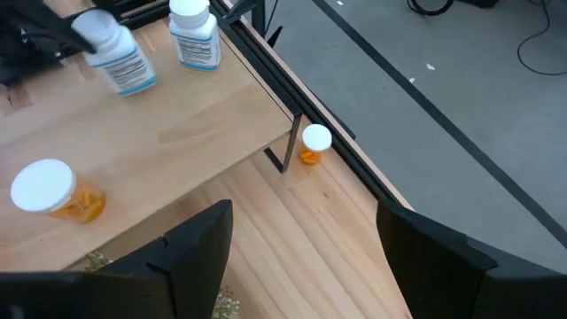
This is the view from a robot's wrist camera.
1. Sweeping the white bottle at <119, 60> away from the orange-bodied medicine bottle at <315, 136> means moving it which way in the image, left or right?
Left
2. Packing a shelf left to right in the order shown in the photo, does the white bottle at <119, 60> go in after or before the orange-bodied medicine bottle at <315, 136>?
Before
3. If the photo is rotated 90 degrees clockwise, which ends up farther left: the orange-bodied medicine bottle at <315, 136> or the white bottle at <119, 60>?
The orange-bodied medicine bottle
